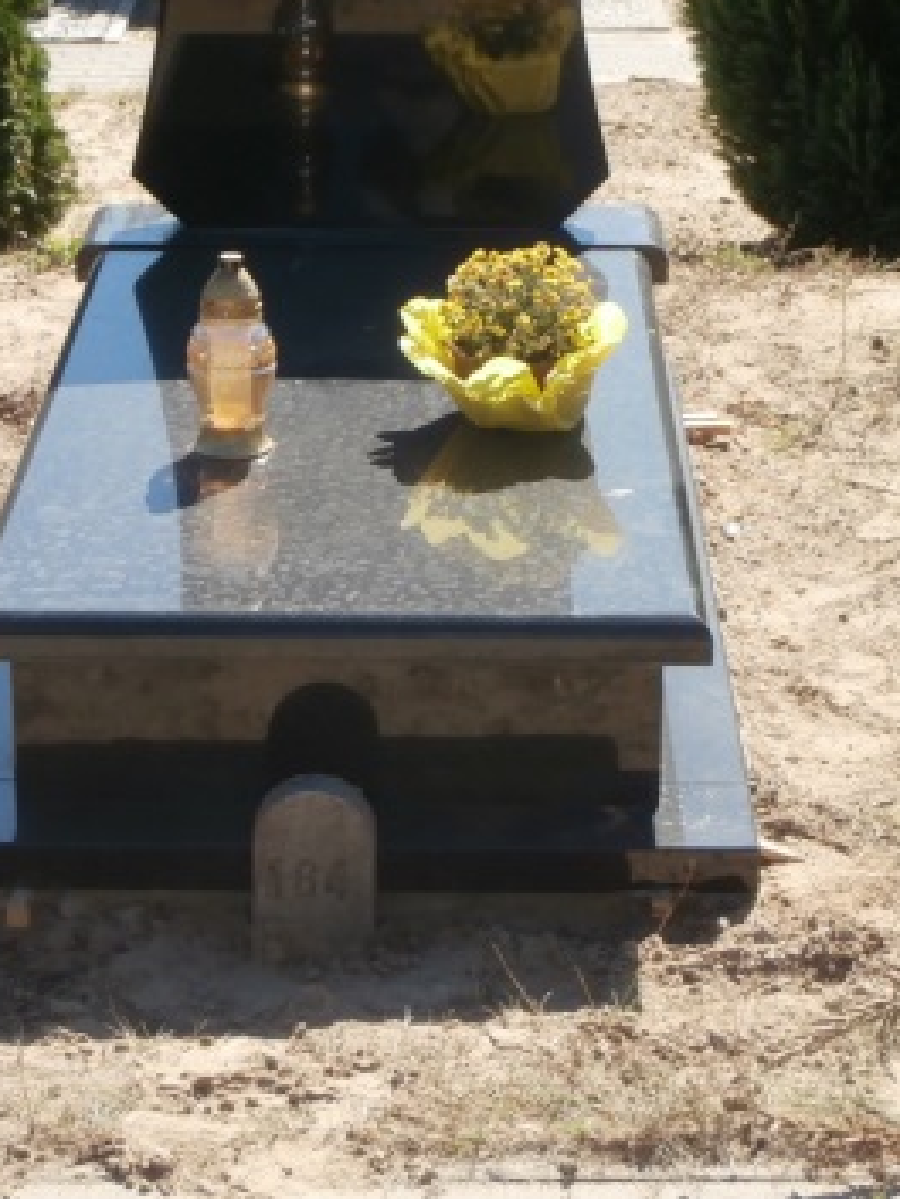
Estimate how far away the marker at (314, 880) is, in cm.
372.7
